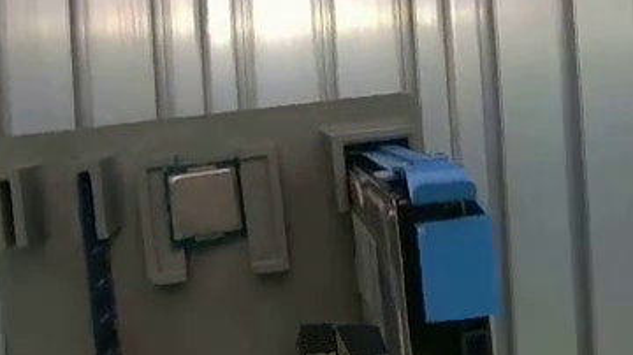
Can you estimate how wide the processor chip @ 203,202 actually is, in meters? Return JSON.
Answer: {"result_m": 0.032}
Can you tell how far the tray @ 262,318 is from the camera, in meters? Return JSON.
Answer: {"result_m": 0.329}
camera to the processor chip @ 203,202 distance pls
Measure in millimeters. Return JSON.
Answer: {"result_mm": 321}
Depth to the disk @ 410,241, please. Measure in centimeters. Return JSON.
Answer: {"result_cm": 18.5}
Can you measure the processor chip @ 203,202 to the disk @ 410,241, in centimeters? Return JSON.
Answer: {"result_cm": 15.5}
